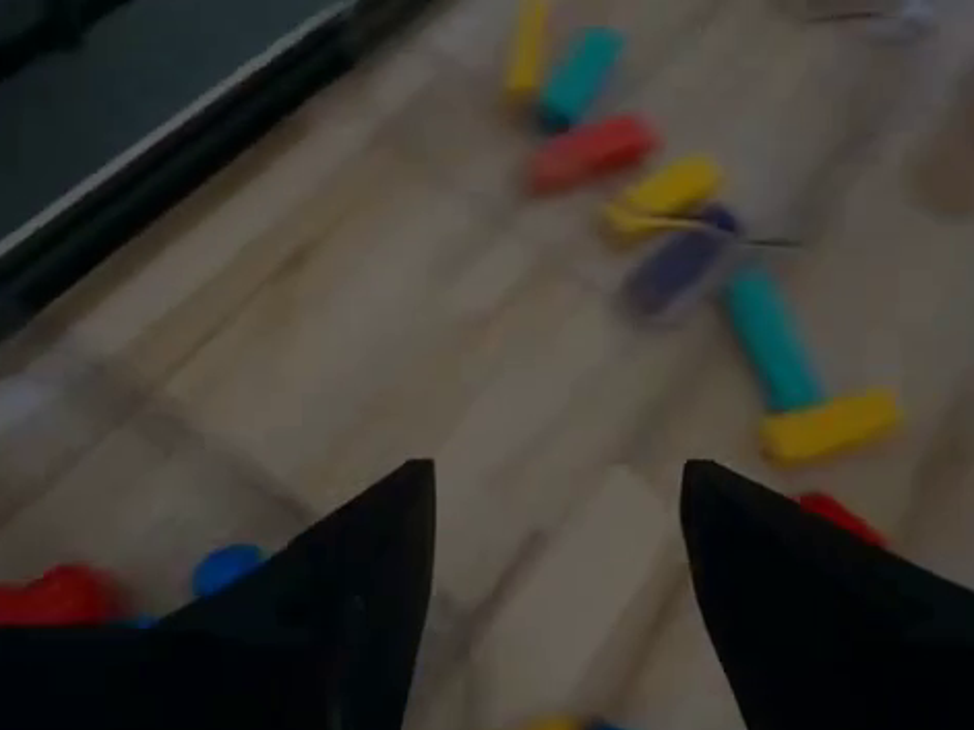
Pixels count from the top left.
If this image were projected onto a thin translucent screen, which side of the blue block near (753, 300) would the red block near (606, 145) seem to be on, left or right, to someone standing beside the projector?
=> left
Trimming the picture strip by strip from its top, does the blue block near (753, 300) survive longer than the red block near (606, 145)?
=> yes
After rotating the image a quarter turn to the right, would the red block near (606, 145) sit above or below the blue block near (753, 300)?
=> above
